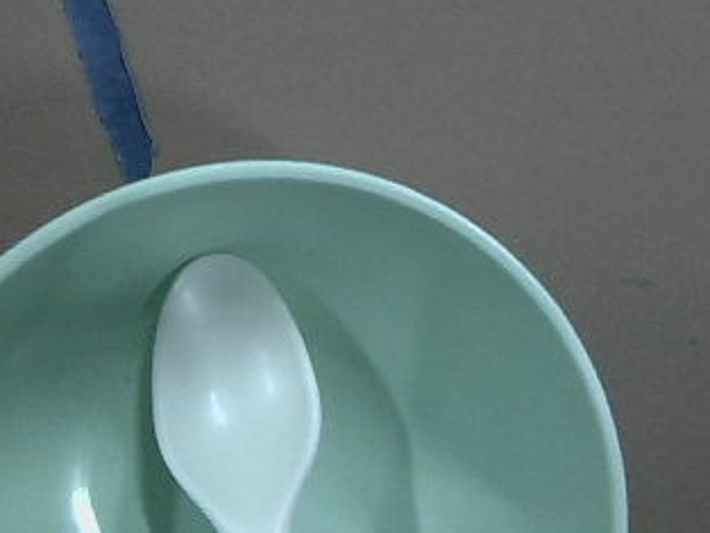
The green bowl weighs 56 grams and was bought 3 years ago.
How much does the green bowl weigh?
56 grams
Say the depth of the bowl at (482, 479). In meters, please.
around 0.226 meters
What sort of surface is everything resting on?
A plain grey-brown surface
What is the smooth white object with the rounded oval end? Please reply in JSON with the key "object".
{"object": "spoon"}
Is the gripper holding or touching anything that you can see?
No gripper is visible
